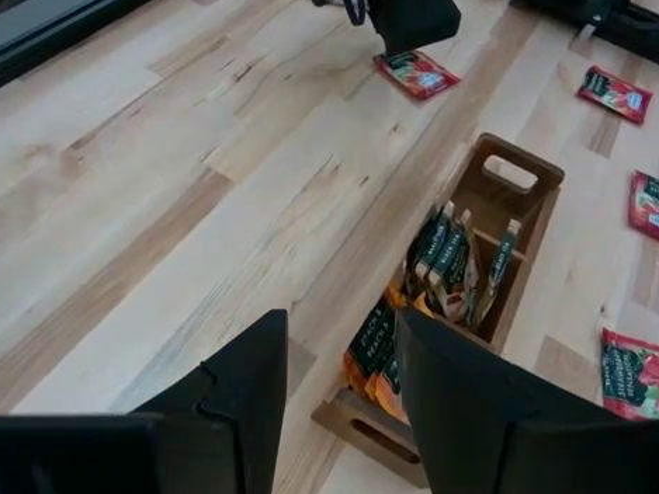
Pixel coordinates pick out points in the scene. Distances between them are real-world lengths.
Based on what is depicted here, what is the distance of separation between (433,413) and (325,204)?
0.299 m

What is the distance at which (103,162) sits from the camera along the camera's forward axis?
0.356 m

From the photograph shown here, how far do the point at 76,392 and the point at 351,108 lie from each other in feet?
1.089

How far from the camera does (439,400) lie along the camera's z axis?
8.0 cm

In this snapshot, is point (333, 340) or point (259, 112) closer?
point (333, 340)

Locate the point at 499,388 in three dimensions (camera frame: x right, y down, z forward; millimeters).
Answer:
(25, 21, 68)

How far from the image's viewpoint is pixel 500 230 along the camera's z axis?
0.380 metres

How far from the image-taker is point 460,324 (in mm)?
297

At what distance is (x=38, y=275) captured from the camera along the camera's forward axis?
0.298m

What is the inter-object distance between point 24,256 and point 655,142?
0.598 m

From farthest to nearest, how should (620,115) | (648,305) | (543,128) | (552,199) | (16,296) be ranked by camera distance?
(620,115) → (543,128) → (648,305) → (552,199) → (16,296)

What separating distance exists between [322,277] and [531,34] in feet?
1.445

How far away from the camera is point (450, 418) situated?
0.076 m

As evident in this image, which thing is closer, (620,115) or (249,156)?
(249,156)

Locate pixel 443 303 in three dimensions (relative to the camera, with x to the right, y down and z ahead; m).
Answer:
(0.069, 0.035, 0.284)

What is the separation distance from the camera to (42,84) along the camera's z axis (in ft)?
1.270

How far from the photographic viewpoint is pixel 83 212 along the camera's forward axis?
330 millimetres

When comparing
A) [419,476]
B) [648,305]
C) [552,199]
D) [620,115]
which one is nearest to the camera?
[419,476]

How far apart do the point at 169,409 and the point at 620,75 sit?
651 mm

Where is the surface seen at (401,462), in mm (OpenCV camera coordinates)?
(41, 124, 263)

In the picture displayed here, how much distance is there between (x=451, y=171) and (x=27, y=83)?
0.386 m

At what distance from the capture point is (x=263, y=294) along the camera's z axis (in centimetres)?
32.2

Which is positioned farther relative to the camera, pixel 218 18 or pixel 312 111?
pixel 218 18
